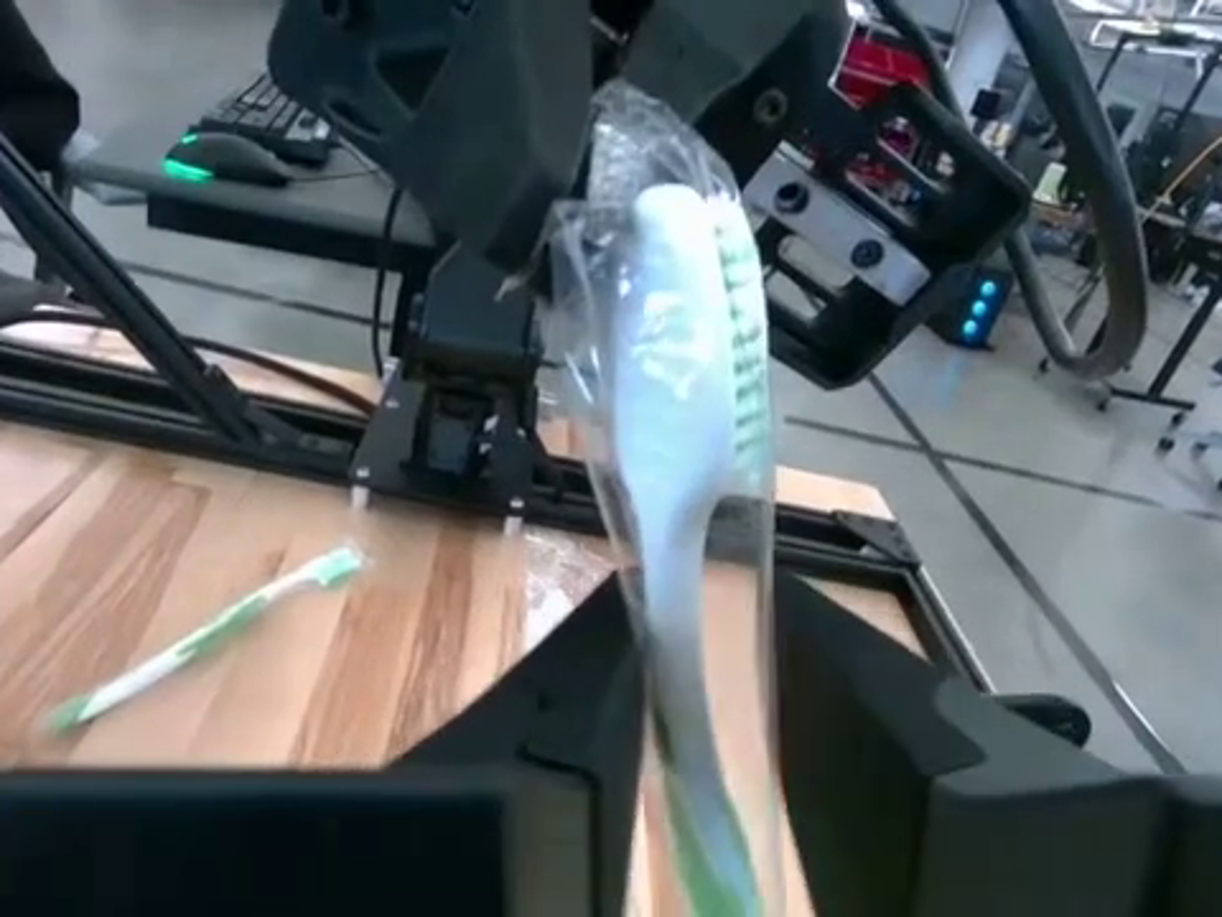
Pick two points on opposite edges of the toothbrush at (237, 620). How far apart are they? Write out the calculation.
True size ≈ 18.1 cm
Opposite edges: (46, 724), (357, 555)
Size in pixels = √((357 - 46)² + (724 - 555)²) = 354 px
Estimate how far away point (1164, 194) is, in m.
4.571
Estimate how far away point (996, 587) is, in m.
2.634
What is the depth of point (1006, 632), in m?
2.410
